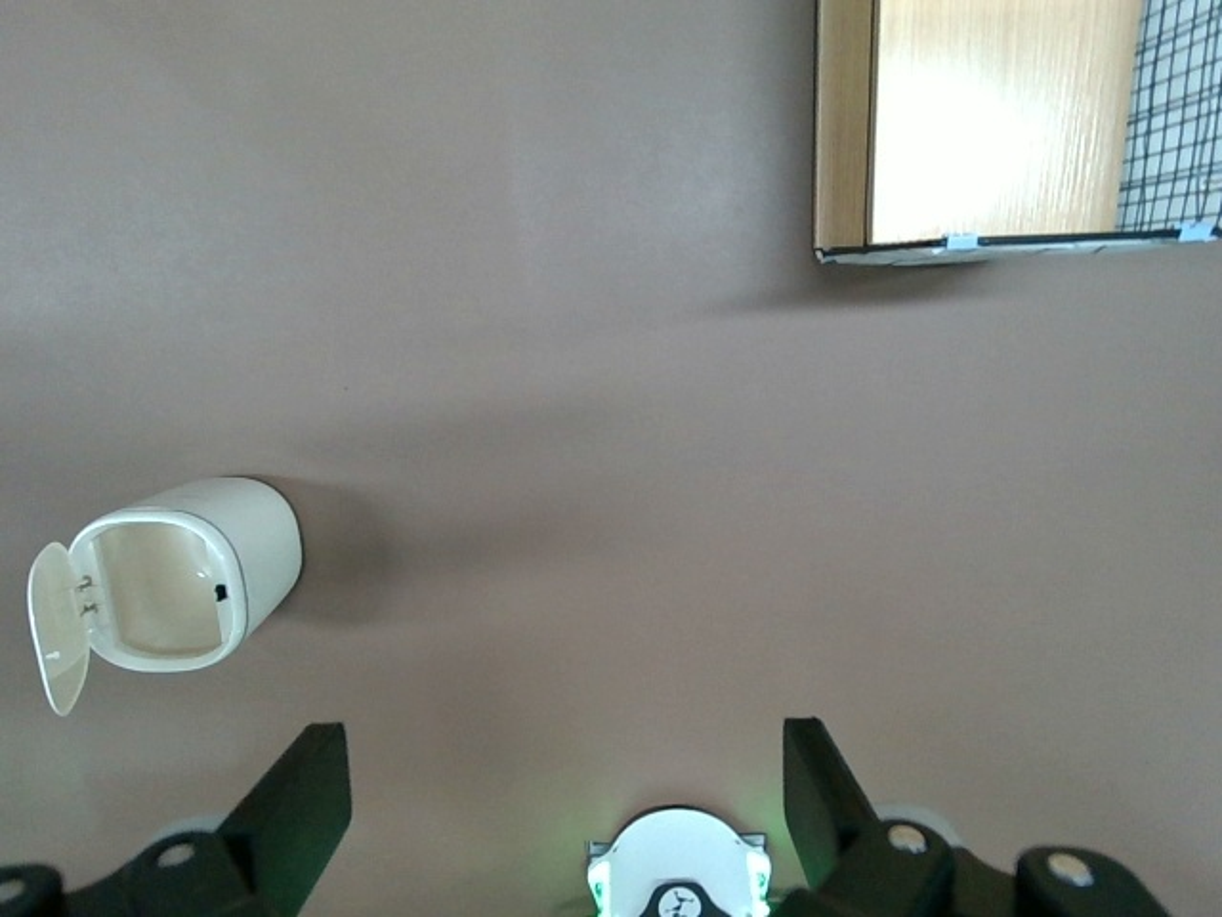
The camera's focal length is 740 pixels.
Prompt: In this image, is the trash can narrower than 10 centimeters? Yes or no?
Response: No

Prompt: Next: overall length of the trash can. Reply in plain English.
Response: 20.9 centimeters.

